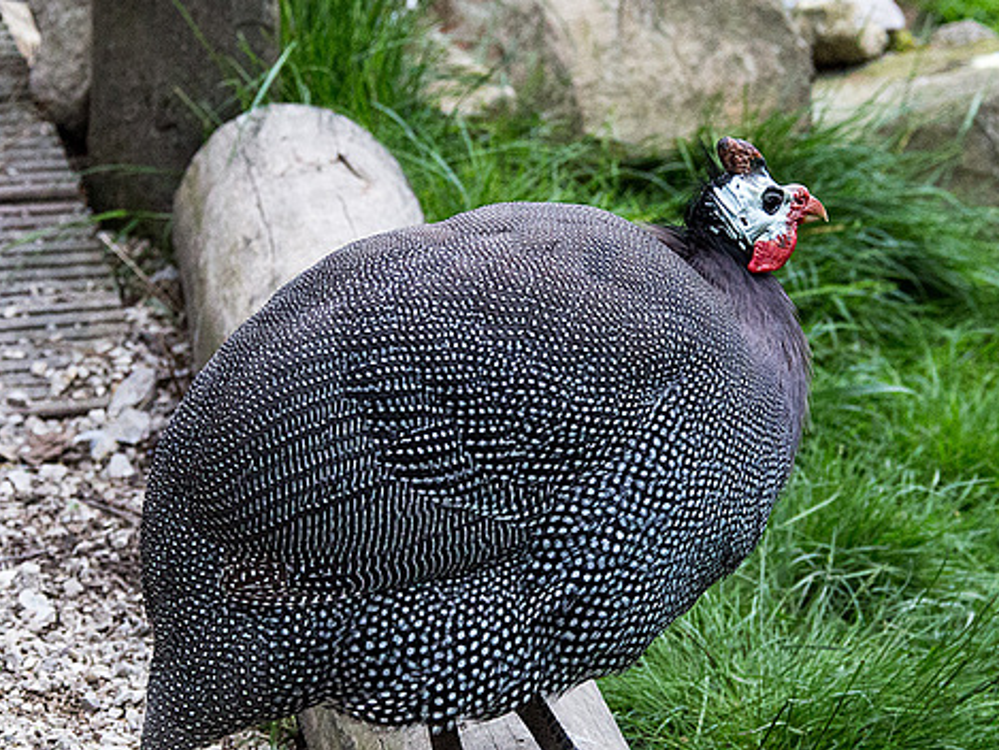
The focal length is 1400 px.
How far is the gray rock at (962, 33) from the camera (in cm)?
598.4
